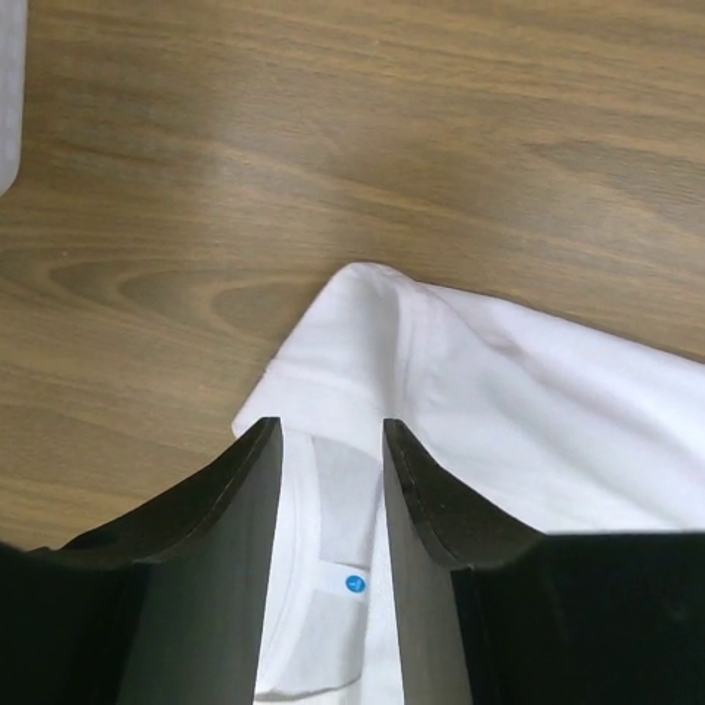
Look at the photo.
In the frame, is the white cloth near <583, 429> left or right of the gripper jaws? right
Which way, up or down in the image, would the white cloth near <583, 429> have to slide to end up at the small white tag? down
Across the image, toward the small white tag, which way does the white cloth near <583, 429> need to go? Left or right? left
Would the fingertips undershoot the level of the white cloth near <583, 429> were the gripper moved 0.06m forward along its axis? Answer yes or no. No.
